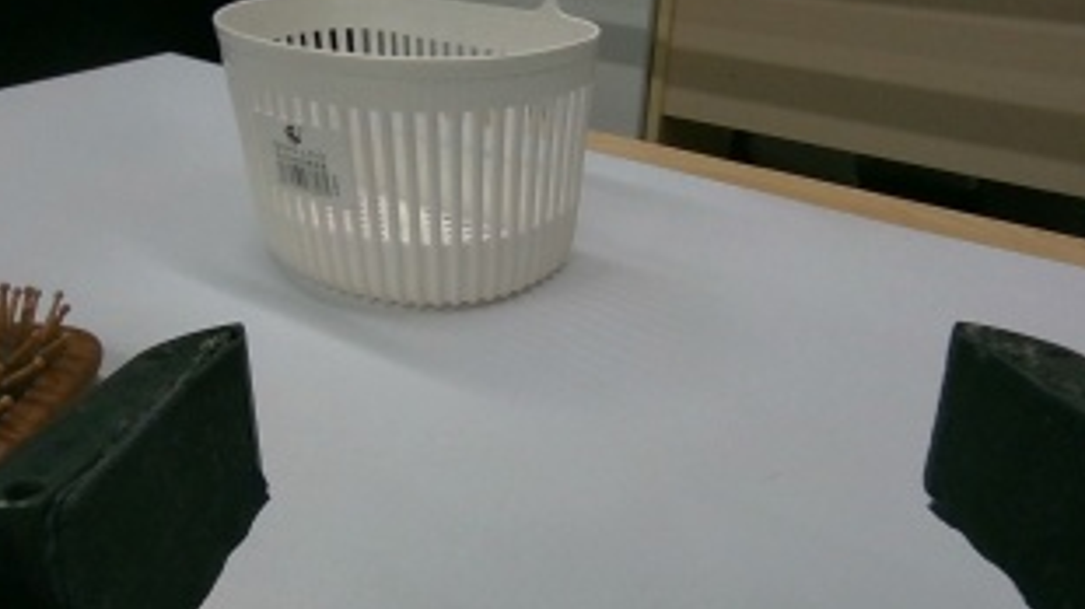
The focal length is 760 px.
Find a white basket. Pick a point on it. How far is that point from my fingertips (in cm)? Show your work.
Where the fingertips would meet: at (586, 351), depth ~ 11.2 cm
White basket: at (411, 96), depth ~ 25.5 cm
Forward = object depth - fingertip depth = 25.5 - 11.2 = 14.3 cm
Right of the fingertips ~ -4.8 cm
Down from the fingertips ~ -7.7 cm
Distance = sqrt(forward**2 + right**2 + down**2) = sqrt(14.3**2 + (-4.8)**2 + (-7.7)**2) = 16.9 cm
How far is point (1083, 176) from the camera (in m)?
1.220
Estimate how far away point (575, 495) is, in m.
0.222
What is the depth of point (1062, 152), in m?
1.219
